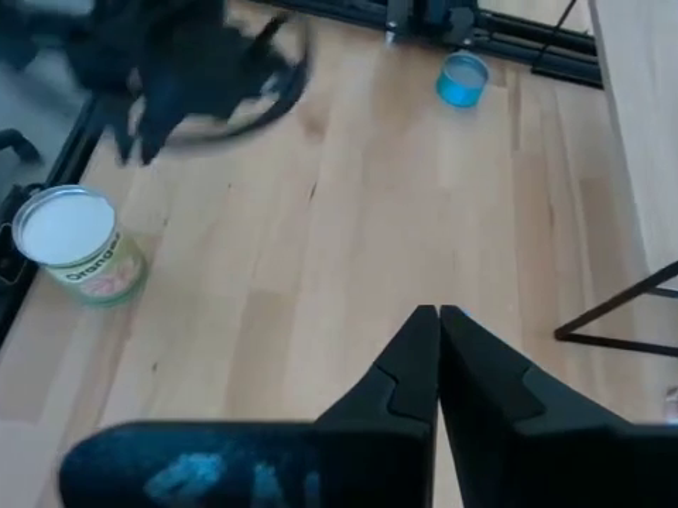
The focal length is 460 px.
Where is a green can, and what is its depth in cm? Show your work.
Pixel: (69, 237)
Edges: (31, 198), (139, 285)
Size in pixels = √((139 − 31)² + (285 − 198)²) = 139 px
Actual size ≈ 11.0 cm
Distance = focal length × actual size / size in pixels = 460 × 11.0 / 139 = 36.4 cm
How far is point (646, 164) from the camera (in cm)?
41.7
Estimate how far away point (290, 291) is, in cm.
45.3
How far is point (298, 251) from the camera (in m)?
0.474
